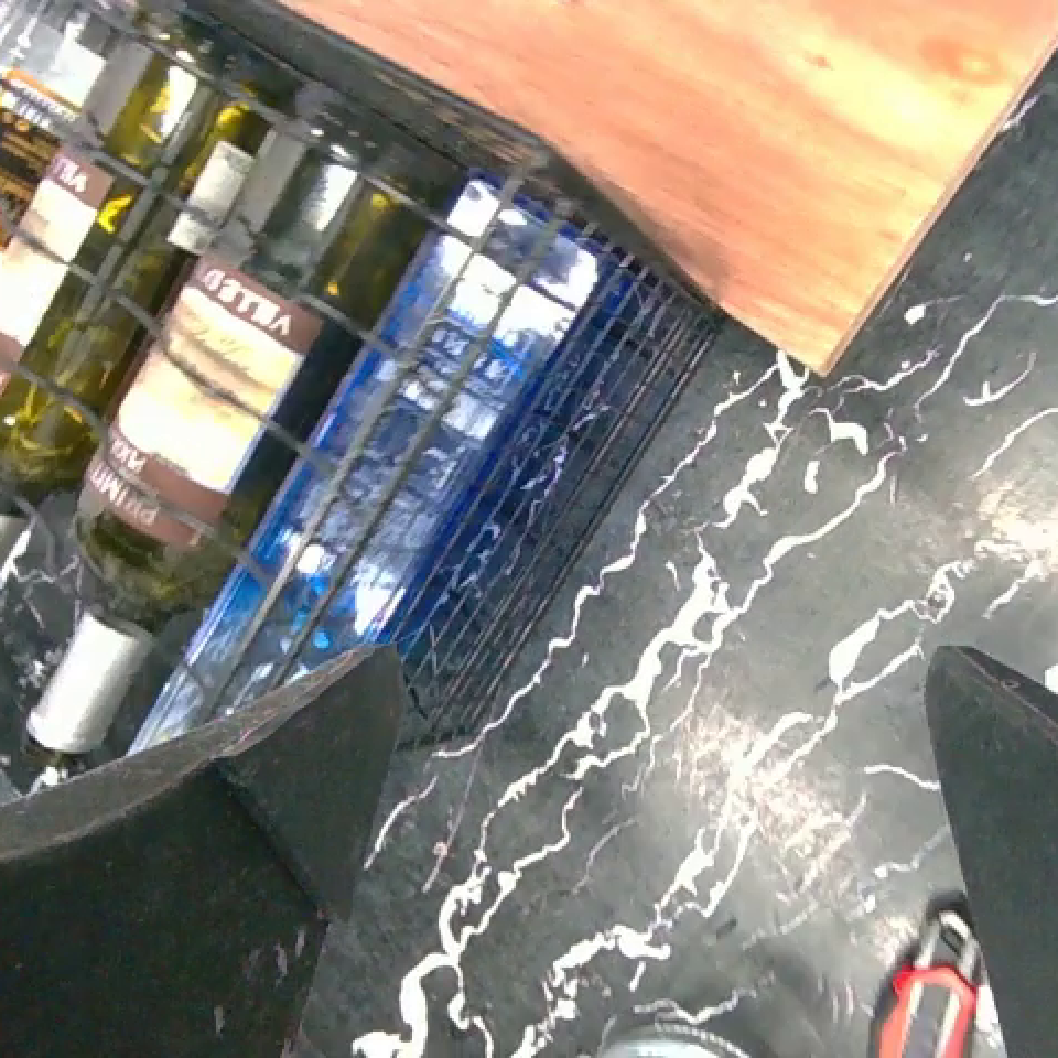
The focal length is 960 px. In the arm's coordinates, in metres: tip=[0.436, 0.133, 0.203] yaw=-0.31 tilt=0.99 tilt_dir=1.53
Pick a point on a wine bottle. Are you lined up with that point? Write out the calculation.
Wine bottle: pixel (292, 285)
Spot straight below the gripper: (877, 625)
Gap right in the image ≈ -0.189 m
Gap up in the image ≈ 0.122 m
Image right, in the arm's axes = (cos(yaw), sin(yaw)) = (cos(-0.31), sin(-0.31)) = (0.952, -0.305)
Image up, in the arm's axes = (-sin(yaw), cos(yaw)) = (0.305, 0.952)
Move = gap right * image right + gap up * image up = -0.189 * (0.952, -0.305) + 0.122 * (0.305, 0.952) = (-0.143, 0.174) m
New position = tip + move = (0.436, 0.133) + (-0.143, 0.174) = (0.293, 0.307) m
Length of the move = sqrt((-0.143)^2 + 0.174^2) = 0.225 m
Lined up (within 0.02 m)? 0.225 >= 0.02, so no
